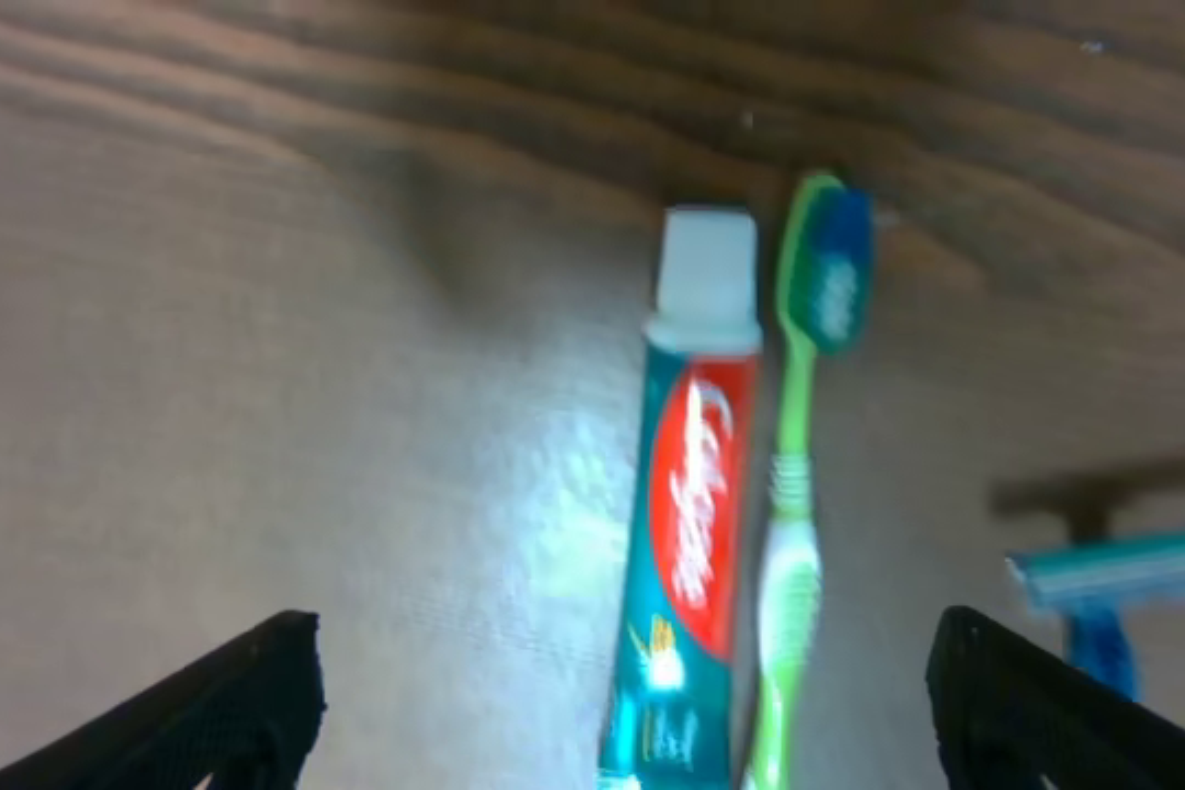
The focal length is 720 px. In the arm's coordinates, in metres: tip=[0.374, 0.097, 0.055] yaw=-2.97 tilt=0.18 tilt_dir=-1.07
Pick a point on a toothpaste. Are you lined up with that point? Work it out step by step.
Toothpaste: at (687, 547)
Spot straight below the gripper: (623, 469)
Error right in the picture ~ 0.014 m
Error up in the picture ~ -0.009 m
Picture right, in the arm's axes = (cos(yaw), sin(yaw)) = (cos(-2.97), sin(-2.97)) = (-0.985, -0.171)
Picture up, in the arm's axes = (-sin(yaw), cos(yaw)) = (0.171, -0.985)
Move = error right * picture right + error up * picture up = 0.014 * (-0.985, -0.171) + (-0.009) * (0.171, -0.985) = (-0.015, 0.006) m
Target = tip + move = (0.374, 0.097) + (-0.015, 0.006) = (0.359, 0.103) m
Distance to move = sqrt((-0.015)**2 + 0.006**2) = 0.016 m
Lined up (within 0.02 m)? 0.016 < 0.02, so yes
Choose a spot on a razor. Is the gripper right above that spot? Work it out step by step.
Razor: at (1122, 576)
Spot straight below the gripper: (623, 469)
Error right in the picture ~ 0.100 m
Error up in the picture ~ -0.013 m
Picture right, in the arm's axes = (cos(yaw), sin(yaw)) = (cos(-2.97), sin(-2.97)) = (-0.985, -0.171)
Picture up, in the arm's axes = (-sin(yaw), cos(yaw)) = (0.171, -0.985)
Move = error right * picture right + error up * picture up = 0.100 * (-0.985, -0.171) + (-0.013) * (0.171, -0.985) = (-0.101, -0.004) m
Target = tip + move = (0.374, 0.097) + (-0.101, -0.004) = (0.273, 0.093) m
Distance to move = sqrt((-0.101)**2 + (-0.004)**2) = 0.101 m
Lined up (within 0.02 m)? 0.101 >= 0.02, so no
